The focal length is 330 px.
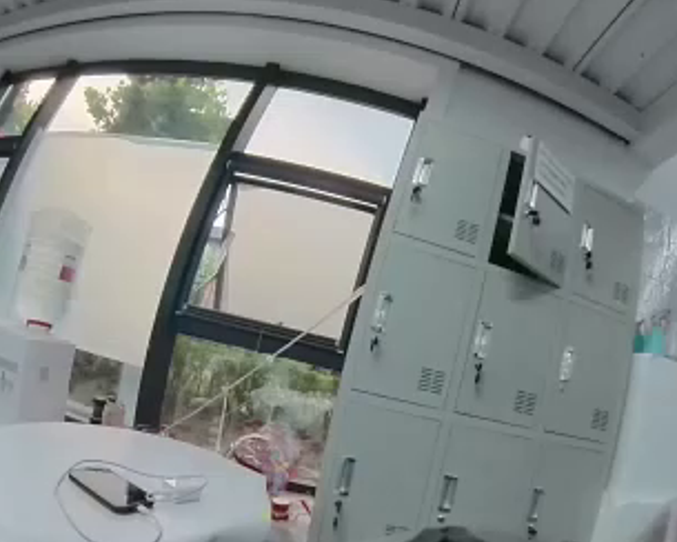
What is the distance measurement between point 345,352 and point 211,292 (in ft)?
2.55

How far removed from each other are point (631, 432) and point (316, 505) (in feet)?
3.35

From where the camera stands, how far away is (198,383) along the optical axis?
5.579 feet

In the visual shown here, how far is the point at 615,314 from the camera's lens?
870mm

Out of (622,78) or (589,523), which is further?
(622,78)

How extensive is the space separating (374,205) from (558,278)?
113.5cm

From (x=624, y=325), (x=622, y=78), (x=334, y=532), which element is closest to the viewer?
(x=334, y=532)

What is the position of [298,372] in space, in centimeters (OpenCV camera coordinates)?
(-21.8, 50.3, 169.8)

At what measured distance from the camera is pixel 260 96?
2.07 m

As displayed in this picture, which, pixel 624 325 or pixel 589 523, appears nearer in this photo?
pixel 589 523

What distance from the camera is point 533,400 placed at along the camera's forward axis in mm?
803

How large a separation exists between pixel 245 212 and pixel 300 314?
0.66 meters

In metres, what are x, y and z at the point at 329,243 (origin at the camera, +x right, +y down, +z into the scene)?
(-0.047, -0.146, 1.847)

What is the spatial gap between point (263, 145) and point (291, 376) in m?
1.32

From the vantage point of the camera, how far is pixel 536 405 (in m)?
0.80

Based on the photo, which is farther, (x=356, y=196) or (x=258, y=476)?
(x=356, y=196)

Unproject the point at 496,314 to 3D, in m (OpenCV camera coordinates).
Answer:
(0.450, 0.111, 0.892)

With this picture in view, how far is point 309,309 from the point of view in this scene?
173.2 cm

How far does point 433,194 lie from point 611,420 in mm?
941

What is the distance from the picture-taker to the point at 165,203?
1.96 meters

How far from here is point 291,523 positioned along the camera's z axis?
949 mm

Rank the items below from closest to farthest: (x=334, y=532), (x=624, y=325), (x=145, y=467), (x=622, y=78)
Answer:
(x=145, y=467) → (x=334, y=532) → (x=624, y=325) → (x=622, y=78)

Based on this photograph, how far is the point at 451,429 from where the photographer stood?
0.80 m
